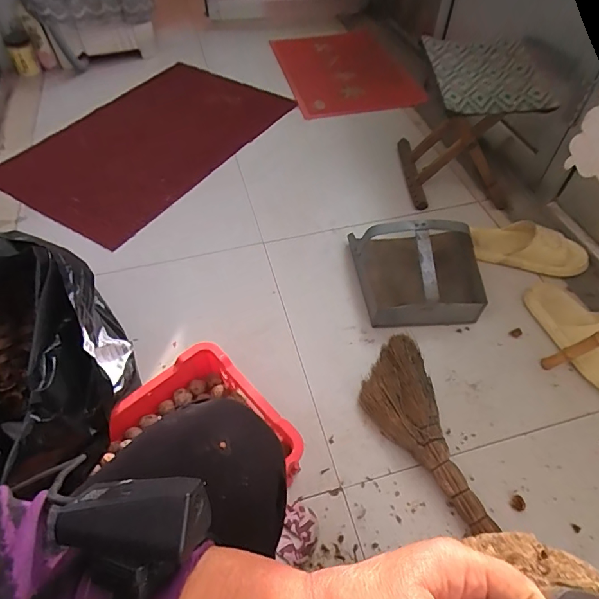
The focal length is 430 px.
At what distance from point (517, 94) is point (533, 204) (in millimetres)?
320

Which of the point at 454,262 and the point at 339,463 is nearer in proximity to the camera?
the point at 339,463

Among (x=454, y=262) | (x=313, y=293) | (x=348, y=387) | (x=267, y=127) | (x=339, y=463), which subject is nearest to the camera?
(x=339, y=463)

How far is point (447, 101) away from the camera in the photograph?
36.06 inches

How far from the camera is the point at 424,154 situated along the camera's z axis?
1.237m

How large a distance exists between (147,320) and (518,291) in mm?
861

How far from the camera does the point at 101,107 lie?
145.5cm

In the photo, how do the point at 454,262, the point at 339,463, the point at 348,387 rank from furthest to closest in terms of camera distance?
the point at 454,262 → the point at 348,387 → the point at 339,463

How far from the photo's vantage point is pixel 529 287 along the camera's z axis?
968mm

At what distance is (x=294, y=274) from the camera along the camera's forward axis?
1.017 metres

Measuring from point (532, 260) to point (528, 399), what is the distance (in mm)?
354

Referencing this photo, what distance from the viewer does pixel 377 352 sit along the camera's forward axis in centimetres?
87.6

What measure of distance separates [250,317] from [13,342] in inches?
17.47

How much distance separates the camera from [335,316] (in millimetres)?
937

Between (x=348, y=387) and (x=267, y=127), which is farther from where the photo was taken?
(x=267, y=127)

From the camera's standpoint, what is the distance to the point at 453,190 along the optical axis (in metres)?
1.263

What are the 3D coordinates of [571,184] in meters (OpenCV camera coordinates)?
(0.671, -0.283, 1.055)

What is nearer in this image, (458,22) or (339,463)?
(339,463)

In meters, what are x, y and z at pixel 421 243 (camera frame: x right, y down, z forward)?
(0.256, -0.118, 0.896)

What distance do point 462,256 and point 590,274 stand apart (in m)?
0.283

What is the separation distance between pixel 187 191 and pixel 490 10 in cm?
110.5

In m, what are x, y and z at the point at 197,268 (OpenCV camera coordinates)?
(-0.247, -0.076, 1.039)

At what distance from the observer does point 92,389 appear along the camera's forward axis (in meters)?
0.597
